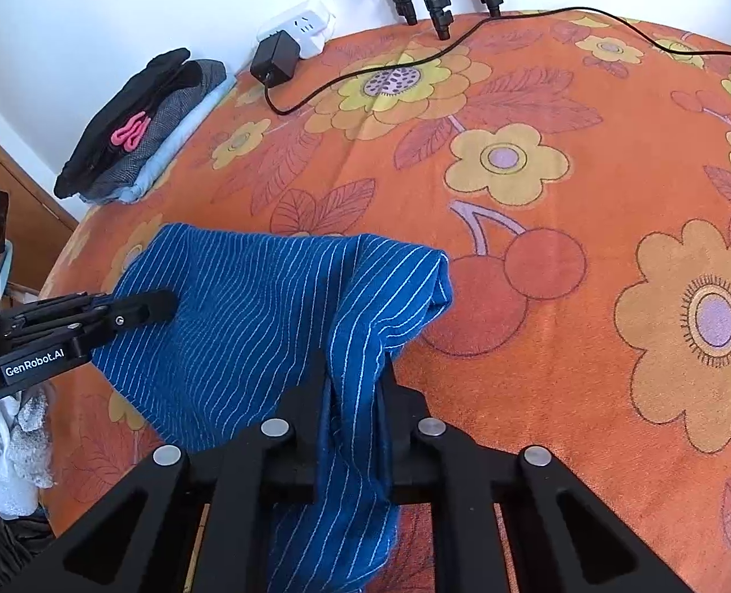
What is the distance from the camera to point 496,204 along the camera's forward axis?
0.524ft

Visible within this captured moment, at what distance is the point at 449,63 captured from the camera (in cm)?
24.7

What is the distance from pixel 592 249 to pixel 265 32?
43.3 cm

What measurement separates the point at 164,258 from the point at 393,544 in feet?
0.653

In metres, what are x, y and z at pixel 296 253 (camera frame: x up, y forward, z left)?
(0.020, 0.160, 0.032)

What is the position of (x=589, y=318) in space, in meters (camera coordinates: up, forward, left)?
(-0.010, 0.117, -0.089)

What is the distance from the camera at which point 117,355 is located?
163 mm

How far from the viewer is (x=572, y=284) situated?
12.6 cm

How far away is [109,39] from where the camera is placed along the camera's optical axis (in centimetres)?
41.7

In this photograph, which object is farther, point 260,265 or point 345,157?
point 345,157

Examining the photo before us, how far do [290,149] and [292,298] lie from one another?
6.15 inches

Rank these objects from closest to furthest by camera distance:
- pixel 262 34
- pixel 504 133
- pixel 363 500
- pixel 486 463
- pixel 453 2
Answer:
pixel 486 463 < pixel 363 500 < pixel 504 133 < pixel 453 2 < pixel 262 34

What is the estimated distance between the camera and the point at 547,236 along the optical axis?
14.1 cm

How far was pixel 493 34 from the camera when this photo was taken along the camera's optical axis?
0.256m

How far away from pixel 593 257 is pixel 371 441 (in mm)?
118

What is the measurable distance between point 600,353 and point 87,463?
1.016ft

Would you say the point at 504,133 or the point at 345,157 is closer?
the point at 504,133

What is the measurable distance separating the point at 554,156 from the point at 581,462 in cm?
15.3

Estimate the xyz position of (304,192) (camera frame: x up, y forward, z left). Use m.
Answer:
(0.068, 0.217, 0.040)

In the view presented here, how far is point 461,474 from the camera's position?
0.065 m

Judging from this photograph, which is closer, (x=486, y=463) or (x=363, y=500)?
(x=486, y=463)

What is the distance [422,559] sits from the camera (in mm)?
96

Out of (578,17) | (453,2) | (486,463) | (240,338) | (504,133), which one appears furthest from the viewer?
(453,2)
